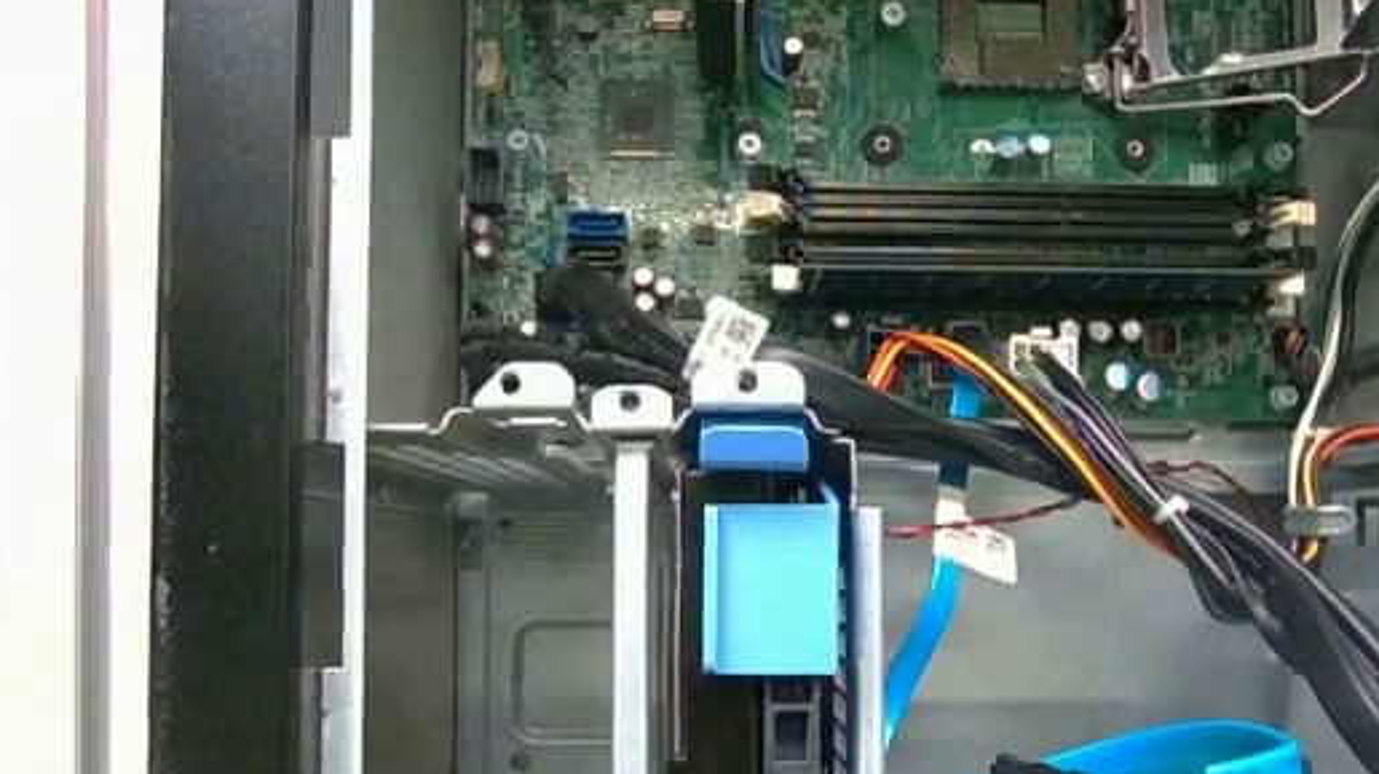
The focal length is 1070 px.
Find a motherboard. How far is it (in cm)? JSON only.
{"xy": [793, 89], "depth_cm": 30.8}
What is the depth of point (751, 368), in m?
0.16
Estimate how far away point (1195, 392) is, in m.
0.31
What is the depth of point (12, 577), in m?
0.31
